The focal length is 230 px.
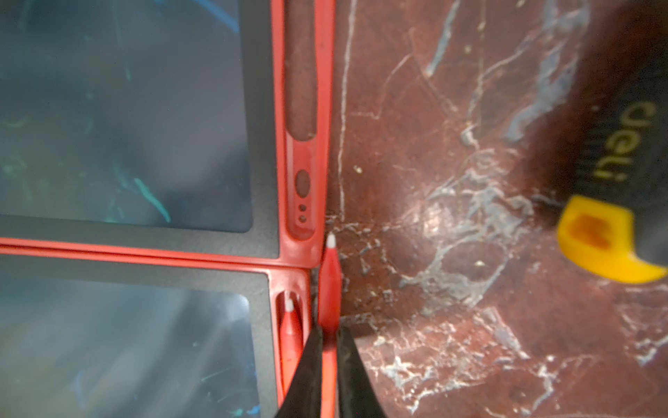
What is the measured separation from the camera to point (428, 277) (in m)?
0.088

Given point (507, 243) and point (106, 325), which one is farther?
point (106, 325)

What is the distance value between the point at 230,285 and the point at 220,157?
0.046 metres

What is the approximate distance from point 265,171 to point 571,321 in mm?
125

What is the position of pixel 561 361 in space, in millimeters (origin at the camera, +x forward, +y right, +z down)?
(96, 95, 59)

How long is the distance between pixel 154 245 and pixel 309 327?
2.62 inches

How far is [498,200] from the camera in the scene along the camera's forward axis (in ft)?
0.253

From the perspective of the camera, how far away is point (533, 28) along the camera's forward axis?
0.204 feet

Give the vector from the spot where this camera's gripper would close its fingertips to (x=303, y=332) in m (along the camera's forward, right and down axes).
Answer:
(0.001, -0.011, -0.002)

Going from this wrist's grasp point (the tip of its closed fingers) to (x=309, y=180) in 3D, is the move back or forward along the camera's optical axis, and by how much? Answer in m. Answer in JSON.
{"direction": "back", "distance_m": 0.017}

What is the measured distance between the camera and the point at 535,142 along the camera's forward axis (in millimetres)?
71

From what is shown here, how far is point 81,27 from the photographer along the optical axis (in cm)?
6.7

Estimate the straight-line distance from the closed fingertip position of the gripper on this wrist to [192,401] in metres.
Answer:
0.082

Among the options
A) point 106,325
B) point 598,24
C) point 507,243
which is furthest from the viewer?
point 106,325

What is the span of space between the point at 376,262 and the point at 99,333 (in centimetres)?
12.7

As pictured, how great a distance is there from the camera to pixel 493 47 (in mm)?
64

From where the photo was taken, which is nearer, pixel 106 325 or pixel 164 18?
pixel 164 18

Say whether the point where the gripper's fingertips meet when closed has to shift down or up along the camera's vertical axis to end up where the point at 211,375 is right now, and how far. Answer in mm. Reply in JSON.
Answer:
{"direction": "down", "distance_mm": 23}

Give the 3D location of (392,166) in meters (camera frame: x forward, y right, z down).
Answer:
(0.076, 0.021, -0.012)

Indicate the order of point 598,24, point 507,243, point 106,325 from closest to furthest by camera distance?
1. point 598,24
2. point 507,243
3. point 106,325

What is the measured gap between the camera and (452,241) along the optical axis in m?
0.083

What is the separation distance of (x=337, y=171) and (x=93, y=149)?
0.082m

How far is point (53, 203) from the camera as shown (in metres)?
0.086

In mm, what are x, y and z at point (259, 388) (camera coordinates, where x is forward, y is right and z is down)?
(109, -32, 79)

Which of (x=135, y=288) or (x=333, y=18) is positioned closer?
(x=333, y=18)

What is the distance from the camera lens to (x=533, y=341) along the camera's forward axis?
93 millimetres
